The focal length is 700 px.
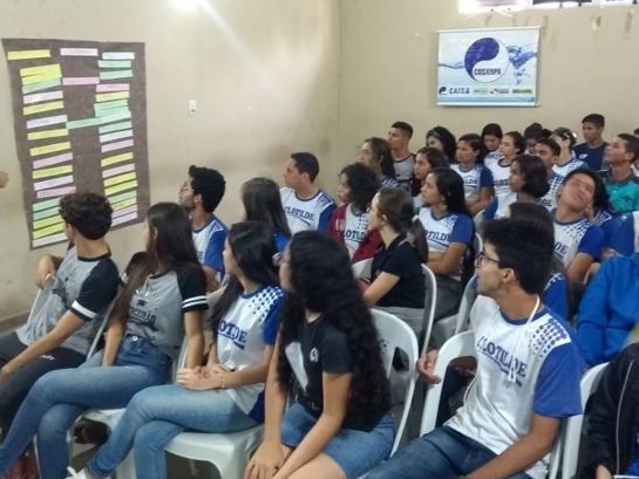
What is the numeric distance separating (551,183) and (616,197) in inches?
15.3

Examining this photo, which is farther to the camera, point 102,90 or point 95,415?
point 102,90

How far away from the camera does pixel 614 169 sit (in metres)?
4.13

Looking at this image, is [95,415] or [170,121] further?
[170,121]

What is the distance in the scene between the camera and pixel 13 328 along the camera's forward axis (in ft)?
12.7

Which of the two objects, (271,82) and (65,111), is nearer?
(65,111)

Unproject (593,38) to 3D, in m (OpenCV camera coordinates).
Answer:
(2.30, -1.69, 5.89)

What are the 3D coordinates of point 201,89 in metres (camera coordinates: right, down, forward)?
(-0.88, -1.11, 5.16)

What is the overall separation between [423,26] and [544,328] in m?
5.26

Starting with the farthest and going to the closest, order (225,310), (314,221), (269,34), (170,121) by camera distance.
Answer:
(269,34), (170,121), (314,221), (225,310)

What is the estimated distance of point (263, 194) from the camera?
9.60ft

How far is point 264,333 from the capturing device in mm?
2056

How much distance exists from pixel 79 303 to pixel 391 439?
1.09 meters

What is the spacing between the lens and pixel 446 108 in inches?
258

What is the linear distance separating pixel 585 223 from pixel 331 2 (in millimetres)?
4417

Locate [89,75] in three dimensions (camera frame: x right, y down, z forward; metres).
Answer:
(-1.39, -0.99, 4.19)

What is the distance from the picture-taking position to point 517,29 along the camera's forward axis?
20.0ft

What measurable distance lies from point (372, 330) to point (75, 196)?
1137 mm

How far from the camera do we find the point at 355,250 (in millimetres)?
3383

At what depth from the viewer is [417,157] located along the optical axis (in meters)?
4.36

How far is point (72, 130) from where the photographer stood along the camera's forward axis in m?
4.12

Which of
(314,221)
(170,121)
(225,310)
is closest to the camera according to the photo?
(225,310)

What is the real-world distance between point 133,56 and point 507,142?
104 inches
